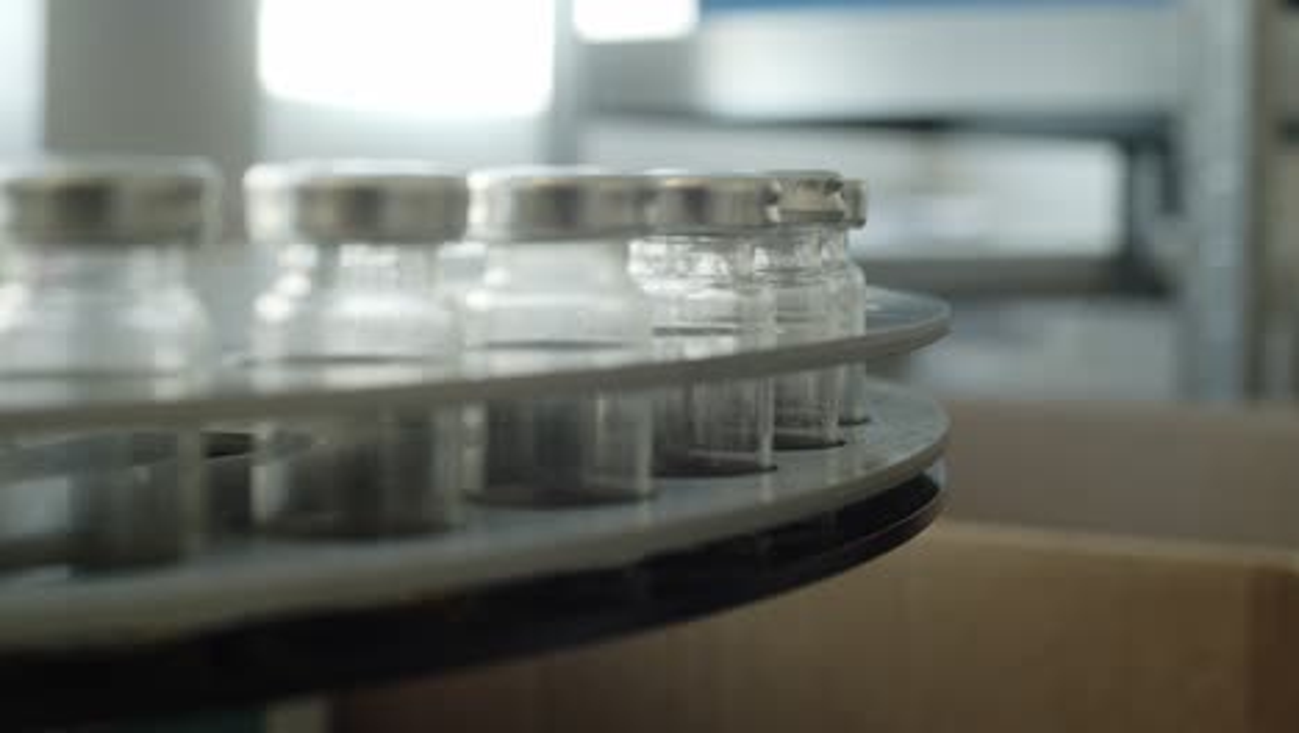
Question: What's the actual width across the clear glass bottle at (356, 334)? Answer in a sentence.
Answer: The span of the clear glass bottle at (356, 334) from edge to edge is 2.0 centimeters.

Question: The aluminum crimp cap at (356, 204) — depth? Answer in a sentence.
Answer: Along the camera's viewing axis, the aluminum crimp cap at (356, 204) is 23.2 centimeters out.

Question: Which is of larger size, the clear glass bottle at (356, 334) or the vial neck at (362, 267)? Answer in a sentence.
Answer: Comparing the real dimensions of the clear glass bottle at (356, 334) and the vial neck at (362, 267), the bigger is the clear glass bottle.

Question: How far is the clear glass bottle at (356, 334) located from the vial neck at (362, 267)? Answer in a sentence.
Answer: The distance separating the clear glass bottle at (356, 334) and the vial neck at (362, 267) is roughly 1.0 centimeters.

